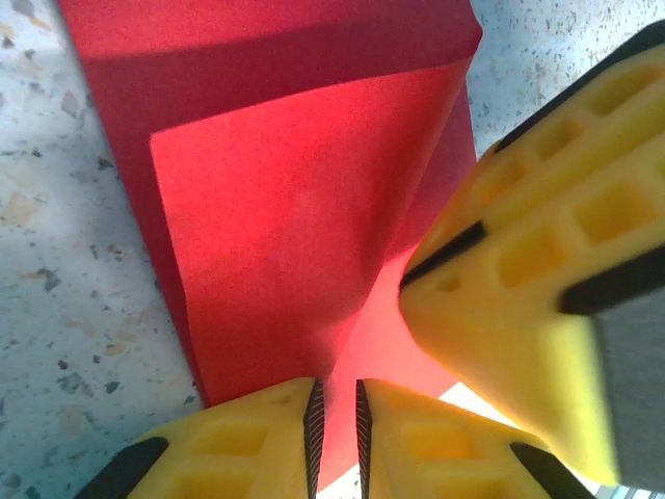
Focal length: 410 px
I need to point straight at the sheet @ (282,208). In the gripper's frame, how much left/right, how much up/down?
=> Left by 1.1 centimeters, up by 4.4 centimeters.
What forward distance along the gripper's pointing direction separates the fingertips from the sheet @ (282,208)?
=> 0.6 centimeters.
